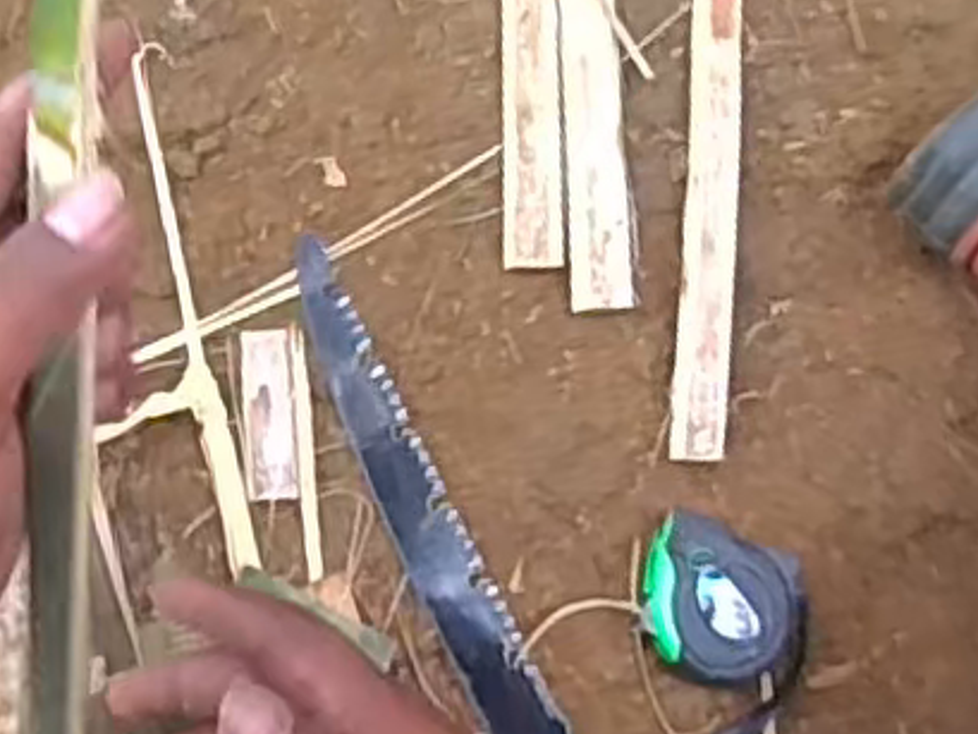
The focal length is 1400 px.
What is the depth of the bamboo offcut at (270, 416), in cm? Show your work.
Endpoints: (269, 328), (277, 504)
True size ≈ 8.6 cm
Apparent size = √((277 − 269)² + (504 − 328)²) = 176 px
Depth = focal length × true size ÷ apparent size = 1400 × 8.6 ÷ 176 = 68.4 cm
